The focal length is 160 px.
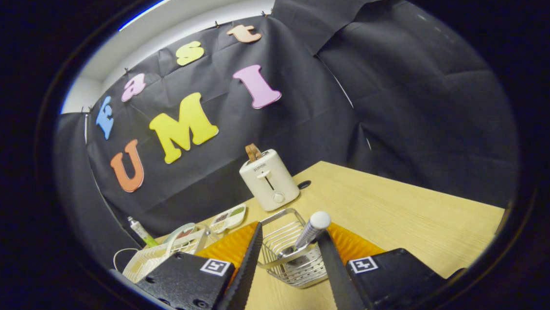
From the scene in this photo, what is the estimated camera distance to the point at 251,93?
2.486 ft

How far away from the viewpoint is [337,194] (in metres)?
0.32

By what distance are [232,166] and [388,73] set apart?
2.863 feet

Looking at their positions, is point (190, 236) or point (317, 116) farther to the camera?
point (317, 116)

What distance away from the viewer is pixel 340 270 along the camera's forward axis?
0.06 meters

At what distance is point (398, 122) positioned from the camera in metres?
0.53

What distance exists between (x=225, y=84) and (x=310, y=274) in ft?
3.07

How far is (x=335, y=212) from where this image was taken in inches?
10.41

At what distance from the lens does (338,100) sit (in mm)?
767

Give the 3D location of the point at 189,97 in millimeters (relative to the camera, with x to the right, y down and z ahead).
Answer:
(-484, -369, 725)

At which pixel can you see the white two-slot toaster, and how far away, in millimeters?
(269, 179), 393 millimeters

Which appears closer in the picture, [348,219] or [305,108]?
[348,219]

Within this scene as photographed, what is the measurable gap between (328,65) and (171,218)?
1.33 metres

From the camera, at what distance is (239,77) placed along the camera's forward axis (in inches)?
29.74

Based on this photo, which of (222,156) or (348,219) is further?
(222,156)

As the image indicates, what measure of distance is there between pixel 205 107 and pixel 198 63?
41.2 centimetres

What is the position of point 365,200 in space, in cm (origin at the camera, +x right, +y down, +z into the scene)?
(16.8, 9.6, 24.5)

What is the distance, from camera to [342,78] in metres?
0.70
